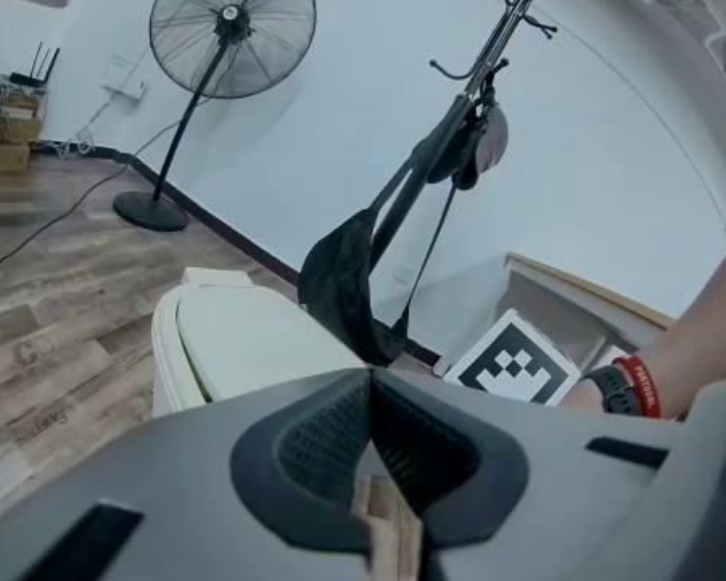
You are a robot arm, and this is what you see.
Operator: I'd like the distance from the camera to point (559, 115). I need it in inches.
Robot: The depth is 37.6 in.
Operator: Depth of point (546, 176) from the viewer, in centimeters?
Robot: I'd estimate 108.1 cm.
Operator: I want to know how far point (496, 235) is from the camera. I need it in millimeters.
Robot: Looks like 1221 mm.
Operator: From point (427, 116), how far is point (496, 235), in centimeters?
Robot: Around 76.1 cm.
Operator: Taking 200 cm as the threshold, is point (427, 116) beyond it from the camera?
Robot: nope
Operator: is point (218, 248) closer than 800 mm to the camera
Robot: nope
